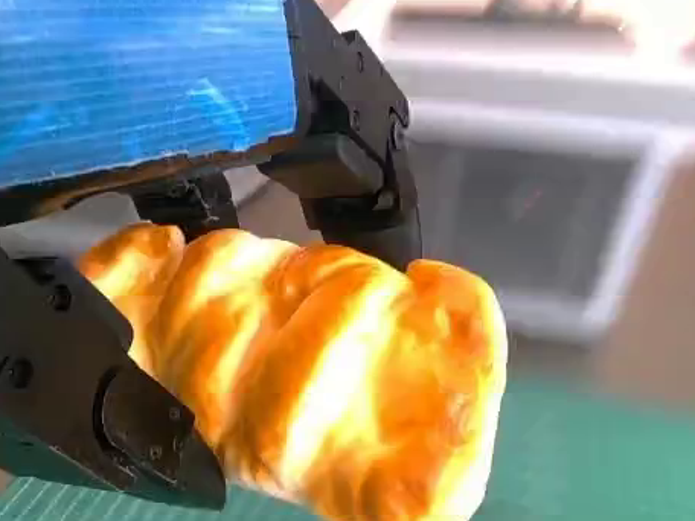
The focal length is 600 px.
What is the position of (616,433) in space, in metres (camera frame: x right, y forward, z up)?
(0.160, 0.372, -0.104)

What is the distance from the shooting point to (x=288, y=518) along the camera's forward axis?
300mm

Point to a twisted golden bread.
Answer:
(329, 369)

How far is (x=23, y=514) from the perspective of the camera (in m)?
0.286

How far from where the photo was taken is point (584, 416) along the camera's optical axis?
15.04 inches

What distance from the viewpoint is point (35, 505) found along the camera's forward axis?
0.291 m

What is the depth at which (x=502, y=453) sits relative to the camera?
35.0 centimetres

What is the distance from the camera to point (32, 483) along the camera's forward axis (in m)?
0.300

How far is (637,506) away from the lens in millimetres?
329

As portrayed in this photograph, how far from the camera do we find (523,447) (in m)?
0.355
